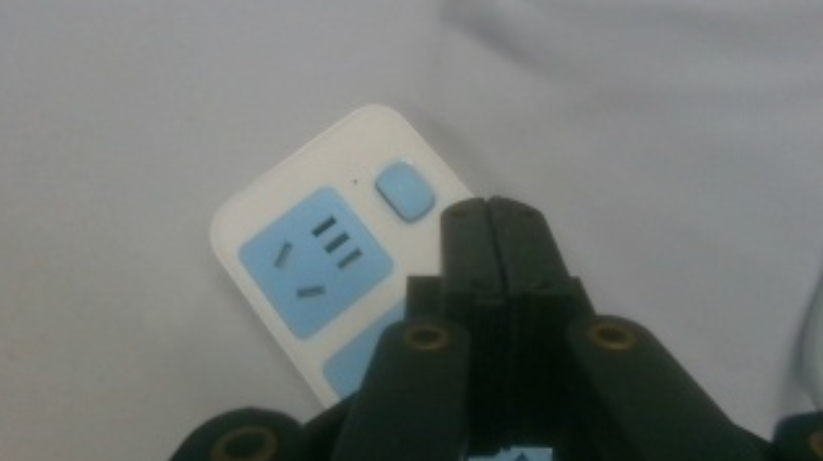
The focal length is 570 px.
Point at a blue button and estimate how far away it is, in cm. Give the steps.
Location: (402, 188)
Edge pixels: (386, 168), (425, 213)
Apparent size = sqrt((425 - 386)**2 + (213 - 168)**2) = 60 px
Real size ~ 1.8 cm
Depth = focal length * real size / apparent size = 570 * 1.8 / 60 = 17.1 cm
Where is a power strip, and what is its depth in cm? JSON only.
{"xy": [316, 246], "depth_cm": 16.5}
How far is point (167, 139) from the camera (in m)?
0.21
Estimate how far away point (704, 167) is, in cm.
20.5
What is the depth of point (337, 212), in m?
0.17
